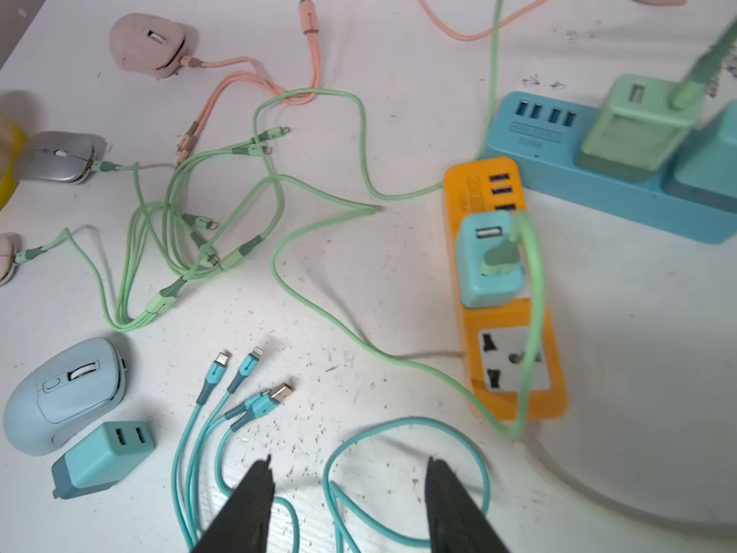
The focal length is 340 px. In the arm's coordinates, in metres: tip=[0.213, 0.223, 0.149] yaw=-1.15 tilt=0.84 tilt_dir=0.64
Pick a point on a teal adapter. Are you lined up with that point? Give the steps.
Teal adapter: pixel (117, 446)
Where the gripper would land if lowered straight down: (398, 445)
Error right in the picture ≈ -0.189 m
Error up in the picture ≈ -0.004 m
Picture right, in the arm's axes = (cos(yaw), sin(yaw)) = (cos(-1.15), sin(-1.15)) = (0.408, -0.913)
Picture up, in the arm's axes = (-sin(yaw), cos(yaw)) = (0.913, 0.408)
Move = error right × picture right + error up × picture up = -0.189 × (0.408, -0.913) + (-0.004) × (0.913, 0.408) = (-0.081, 0.171) m
Goal = tip + move = (0.213, 0.223) + (-0.081, 0.171) = (0.132, 0.394) m
Distance to move = √((-0.081)² + 0.171²) = 0.189 m
Lined up (within 0.02 m)? 0.189 ≥ 0.02, so no
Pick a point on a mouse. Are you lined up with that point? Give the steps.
Mouse: pixel (74, 387)
Where the gripper would land if lowered straight down: (398, 445)
Error right in the picture ≈ -0.243 m
Error up in the picture ≈ 0.033 m
Picture right, in the arm's axes = (cos(yaw), sin(yaw)) = (cos(-1.15), sin(-1.15)) = (0.408, -0.913)
Picture up, in the arm's axes = (-sin(yaw), cos(yaw)) = (0.913, 0.408)
Move = error right × picture right + error up × picture up = -0.243 × (0.408, -0.913) + 0.033 × (0.913, 0.408) = (-0.069, 0.235) m
Goal = tip + move = (0.213, 0.223) + (-0.069, 0.235) = (0.144, 0.458) m
Distance to move = √((-0.069)² + 0.235²) = 0.245 m
Lined up (within 0.02 m)? 0.245 ≥ 0.02, so no
